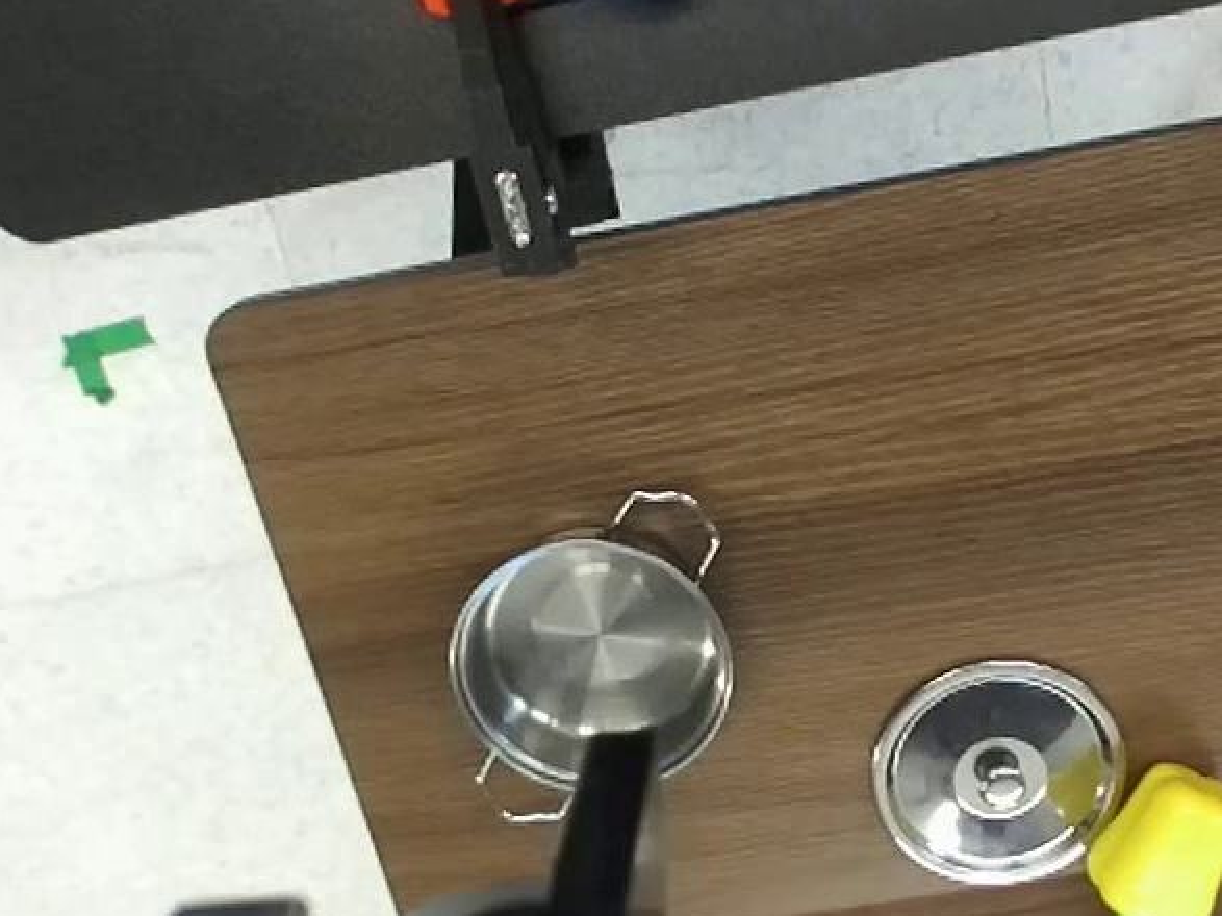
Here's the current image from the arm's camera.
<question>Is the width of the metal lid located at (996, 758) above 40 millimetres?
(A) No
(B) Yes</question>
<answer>(B)</answer>
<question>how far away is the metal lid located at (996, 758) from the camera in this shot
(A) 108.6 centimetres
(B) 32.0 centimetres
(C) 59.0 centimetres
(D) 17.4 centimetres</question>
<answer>(C)</answer>
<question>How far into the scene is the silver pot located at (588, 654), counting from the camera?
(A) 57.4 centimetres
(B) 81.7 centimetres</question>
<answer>(A)</answer>
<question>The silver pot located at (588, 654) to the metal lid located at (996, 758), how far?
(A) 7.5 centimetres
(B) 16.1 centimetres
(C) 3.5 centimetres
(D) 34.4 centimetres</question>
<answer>(B)</answer>
